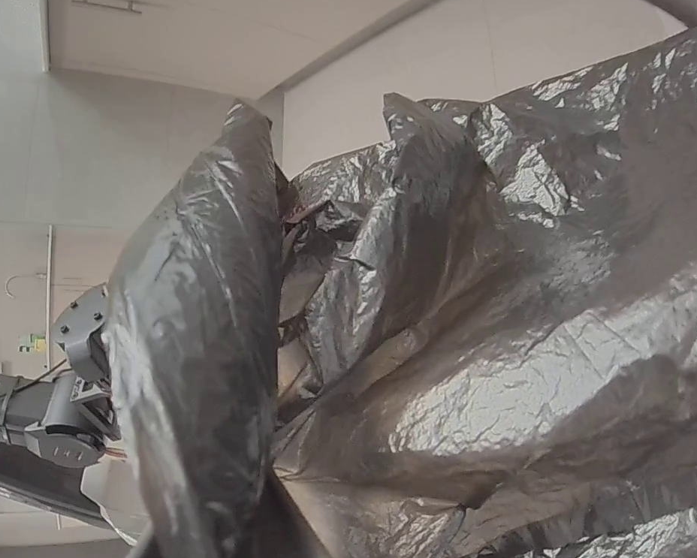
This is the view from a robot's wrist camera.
- the surface at column 433, row 73 / the surface at column 70, row 148 distance: 921 mm.
- measured depth of the surface at column 356, row 15: 739 mm.
- 3D distance between the surface at column 12, row 169 and the surface at column 356, row 15: 918 mm.
- depth reading for the surface at column 107, row 220: 900 mm.
- the surface at column 107, row 220 to the surface at column 149, row 25 straight line: 523 mm.
- nearest to cam (the surface at column 149, row 25|the surface at column 70, row 148): The surface at column 149, row 25.
